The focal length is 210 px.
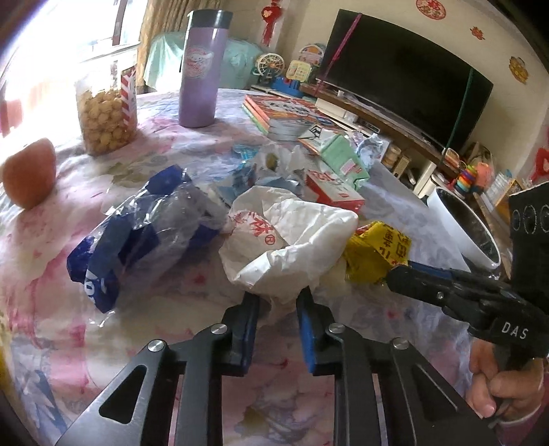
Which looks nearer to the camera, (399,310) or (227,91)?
(399,310)

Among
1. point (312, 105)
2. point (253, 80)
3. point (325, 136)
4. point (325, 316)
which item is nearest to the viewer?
point (325, 316)

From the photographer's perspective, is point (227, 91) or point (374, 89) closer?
point (227, 91)

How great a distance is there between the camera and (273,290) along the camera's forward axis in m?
0.097

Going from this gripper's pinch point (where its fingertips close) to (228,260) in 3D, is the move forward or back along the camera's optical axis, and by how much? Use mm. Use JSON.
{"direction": "back", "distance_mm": 24}

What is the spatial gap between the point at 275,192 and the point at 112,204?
6.52 inches

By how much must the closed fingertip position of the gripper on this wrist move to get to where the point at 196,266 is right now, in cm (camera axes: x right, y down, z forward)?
(-5.8, -0.8, 2.0)

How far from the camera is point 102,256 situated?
89 mm

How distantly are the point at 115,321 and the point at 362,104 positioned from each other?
161.4 centimetres

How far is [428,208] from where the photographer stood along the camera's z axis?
0.298 metres

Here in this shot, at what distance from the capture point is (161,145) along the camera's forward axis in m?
0.254

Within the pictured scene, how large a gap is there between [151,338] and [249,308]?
78 mm

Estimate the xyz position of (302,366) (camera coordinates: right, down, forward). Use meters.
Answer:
(0.018, 0.088, 0.119)

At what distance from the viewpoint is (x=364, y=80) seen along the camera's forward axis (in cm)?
112.3

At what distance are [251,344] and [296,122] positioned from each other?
0.337 metres

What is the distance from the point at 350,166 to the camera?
22.7 centimetres

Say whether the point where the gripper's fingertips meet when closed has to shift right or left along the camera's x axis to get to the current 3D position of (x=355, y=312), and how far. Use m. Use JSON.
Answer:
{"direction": "right", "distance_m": 0.063}

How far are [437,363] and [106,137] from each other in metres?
0.474

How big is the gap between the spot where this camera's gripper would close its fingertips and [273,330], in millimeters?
32

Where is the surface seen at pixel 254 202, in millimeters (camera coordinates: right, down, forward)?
(-12, -16, 125)

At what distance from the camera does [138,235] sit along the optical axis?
98mm

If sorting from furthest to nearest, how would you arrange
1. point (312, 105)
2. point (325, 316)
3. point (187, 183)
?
point (312, 105) → point (187, 183) → point (325, 316)

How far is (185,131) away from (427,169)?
1412 millimetres

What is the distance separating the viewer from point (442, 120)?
3.118 feet

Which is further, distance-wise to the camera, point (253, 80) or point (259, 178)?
point (253, 80)

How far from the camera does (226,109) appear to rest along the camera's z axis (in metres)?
0.390

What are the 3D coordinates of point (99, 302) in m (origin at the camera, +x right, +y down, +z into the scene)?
(-0.102, 0.042, 0.089)
